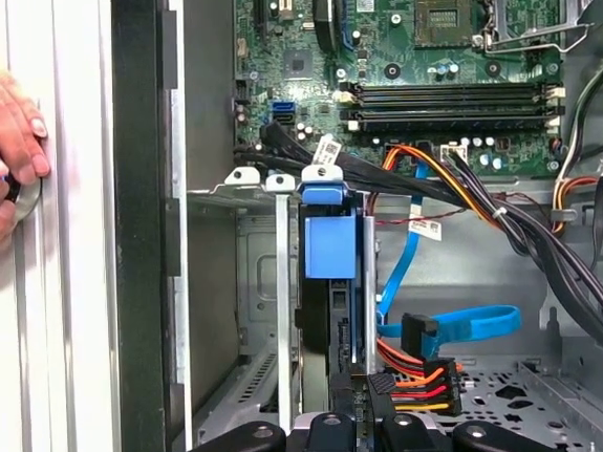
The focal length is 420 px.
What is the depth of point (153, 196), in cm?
16.3
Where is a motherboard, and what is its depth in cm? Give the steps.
Pixel: (379, 63)
Edge pixels: (237, 77), (560, 77)
Size in the image = 560 - 237 = 323 px
Actual size ≈ 24.2 cm
Distance = focal length × actual size / size in the image = 420 × 24.2 / 323 = 31.5 cm
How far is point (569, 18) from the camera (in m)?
0.283
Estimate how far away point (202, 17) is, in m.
0.240
